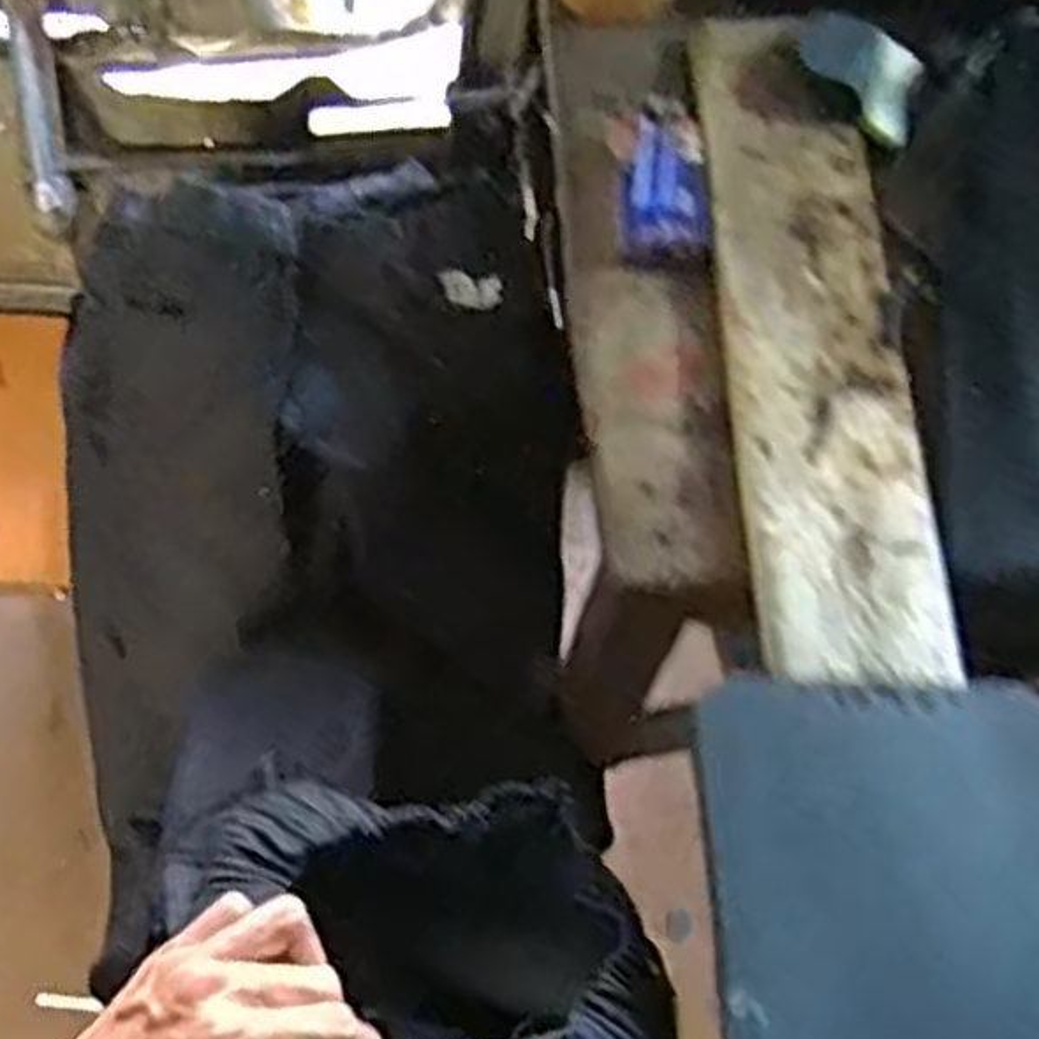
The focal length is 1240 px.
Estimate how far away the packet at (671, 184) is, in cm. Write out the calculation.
Endpoints: (662, 105), (661, 263)
Physical size: about 9.3 cm
Apparent size = sqrt((662 - 661)^2 + (263 - 105)^2) = 158 px
Depth = focal length * physical size / apparent size = 1240 * 9.3 / 158 = 73.0 cm
